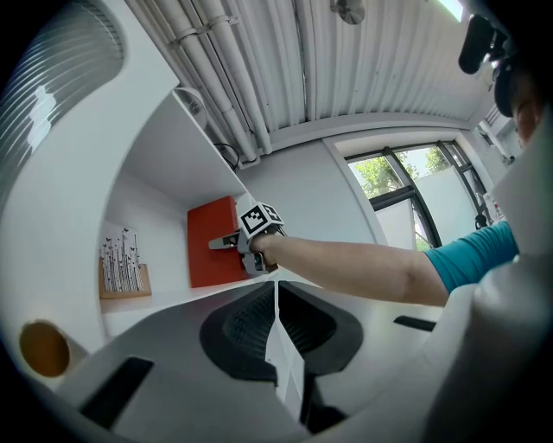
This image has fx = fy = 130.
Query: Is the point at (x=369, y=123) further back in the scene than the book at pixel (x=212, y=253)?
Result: yes
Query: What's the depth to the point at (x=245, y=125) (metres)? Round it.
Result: Approximately 1.13 m.
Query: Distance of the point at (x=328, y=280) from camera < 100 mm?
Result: no
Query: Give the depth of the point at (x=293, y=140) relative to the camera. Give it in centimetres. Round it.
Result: Approximately 122 cm.
